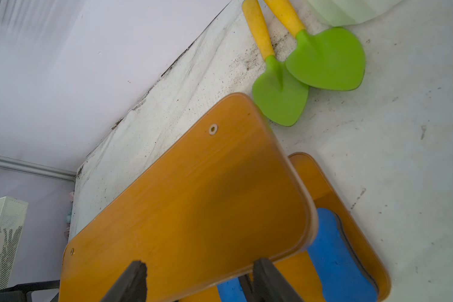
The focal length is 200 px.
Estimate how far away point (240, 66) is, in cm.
34.0
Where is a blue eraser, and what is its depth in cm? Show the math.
Position in the image: (348, 285)
Endpoints: (316, 272), (353, 252)
Apparent span = √((353 − 316)² + (272 − 252)²) = 42 px
True span ≈ 3.2 cm
Depth = focal length × true span / apparent span = 200 × 3.2 / 42 = 15.2 cm
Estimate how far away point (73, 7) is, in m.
0.37
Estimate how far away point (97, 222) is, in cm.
22.0
